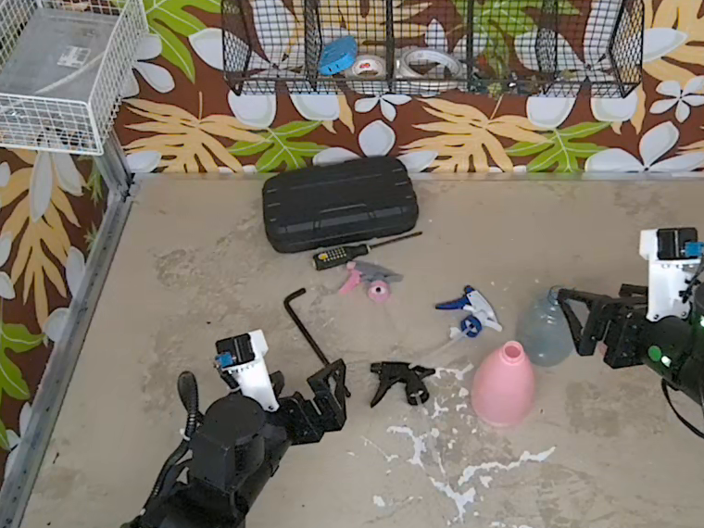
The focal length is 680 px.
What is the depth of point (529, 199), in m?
1.22
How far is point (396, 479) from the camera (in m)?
0.89
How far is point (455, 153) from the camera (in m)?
1.24
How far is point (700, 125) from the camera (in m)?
1.19
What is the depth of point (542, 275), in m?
1.10
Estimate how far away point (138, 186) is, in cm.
123.1
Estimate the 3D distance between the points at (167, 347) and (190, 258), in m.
0.17
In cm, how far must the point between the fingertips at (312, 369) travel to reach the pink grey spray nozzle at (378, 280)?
25.6
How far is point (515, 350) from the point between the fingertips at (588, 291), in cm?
14.1
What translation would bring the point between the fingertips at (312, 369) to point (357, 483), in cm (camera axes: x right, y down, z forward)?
5.1, 16.3, 6.0
